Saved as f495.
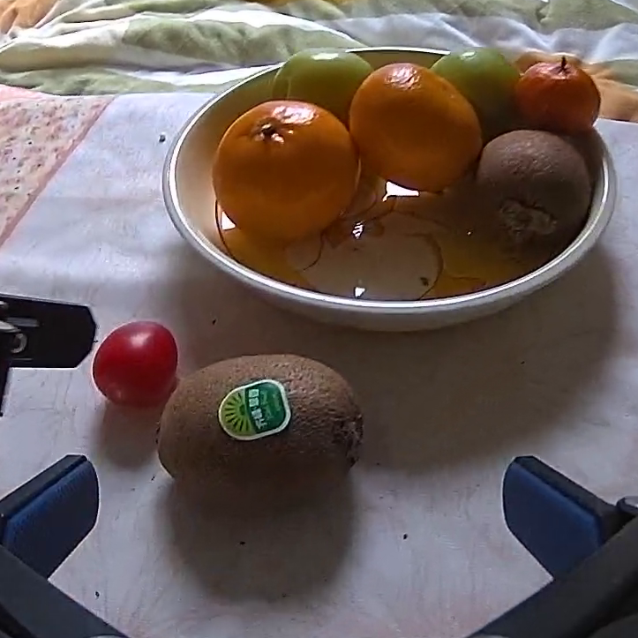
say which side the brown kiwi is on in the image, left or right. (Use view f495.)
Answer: Right.
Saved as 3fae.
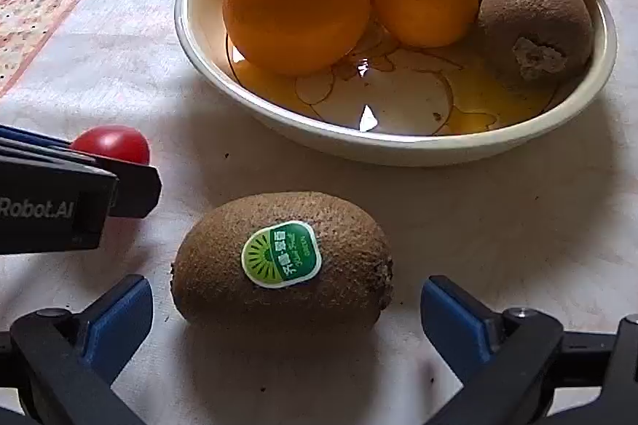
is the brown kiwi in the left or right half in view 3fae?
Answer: Left.
